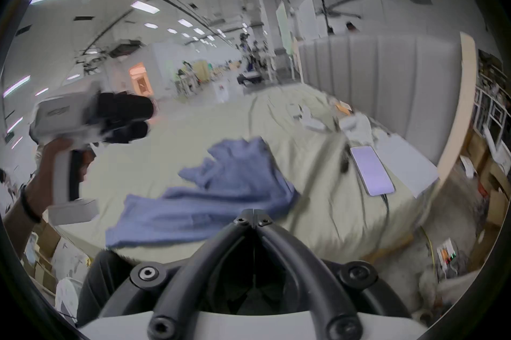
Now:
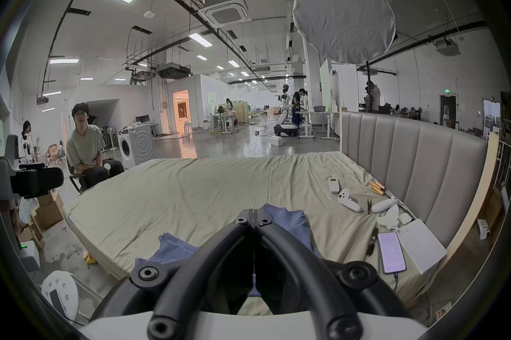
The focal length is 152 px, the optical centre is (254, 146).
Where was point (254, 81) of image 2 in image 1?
[210, 37]
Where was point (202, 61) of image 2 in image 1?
[153, 29]
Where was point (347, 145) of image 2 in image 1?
[307, 76]
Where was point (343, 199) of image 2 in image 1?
[305, 119]
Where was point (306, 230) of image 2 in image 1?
[264, 153]
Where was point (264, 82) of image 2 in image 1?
[221, 36]
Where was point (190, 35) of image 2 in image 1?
[134, 5]
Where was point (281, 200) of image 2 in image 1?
[239, 133]
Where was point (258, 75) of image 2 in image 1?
[213, 30]
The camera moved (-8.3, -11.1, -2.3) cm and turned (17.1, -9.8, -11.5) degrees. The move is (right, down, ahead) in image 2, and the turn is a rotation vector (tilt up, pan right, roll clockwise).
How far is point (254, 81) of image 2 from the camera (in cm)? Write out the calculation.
Match in image 1: (210, 37)
Lens distortion: too large to triangulate
Estimated depth ~ 689.4 cm
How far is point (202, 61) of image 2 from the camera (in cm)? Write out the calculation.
Match in image 1: (153, 29)
Lens distortion: too large to triangulate
Estimated depth ~ 670.7 cm
